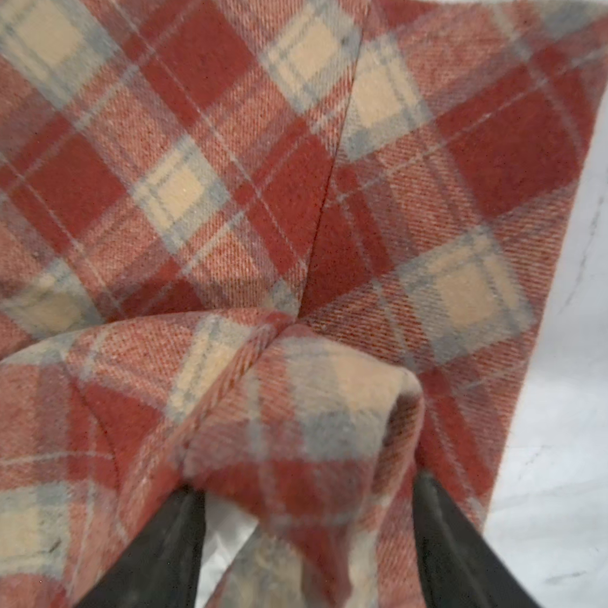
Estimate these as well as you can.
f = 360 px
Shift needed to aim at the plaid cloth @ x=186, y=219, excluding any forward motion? Approximately 60 mm left and 36 mm up.
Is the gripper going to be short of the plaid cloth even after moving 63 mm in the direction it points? Yes
